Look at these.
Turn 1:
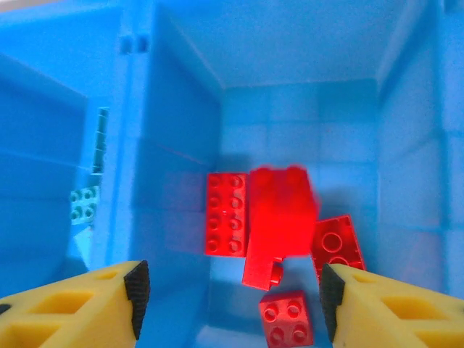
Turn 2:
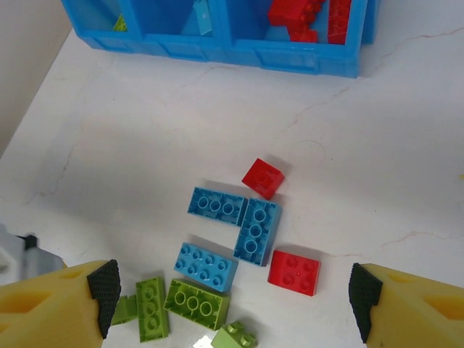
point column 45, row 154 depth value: 50.4 cm.
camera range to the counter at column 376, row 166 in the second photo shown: 27.9 cm.
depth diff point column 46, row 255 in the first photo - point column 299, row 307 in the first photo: 6.7 cm.
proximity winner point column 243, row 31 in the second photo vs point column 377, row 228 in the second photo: Point column 377, row 228 in the second photo.
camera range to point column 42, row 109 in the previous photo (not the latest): 25.1 cm.
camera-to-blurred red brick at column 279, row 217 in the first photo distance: 18.2 cm.
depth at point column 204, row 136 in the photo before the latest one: 21.7 cm.
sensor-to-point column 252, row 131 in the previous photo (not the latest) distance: 23.9 cm.
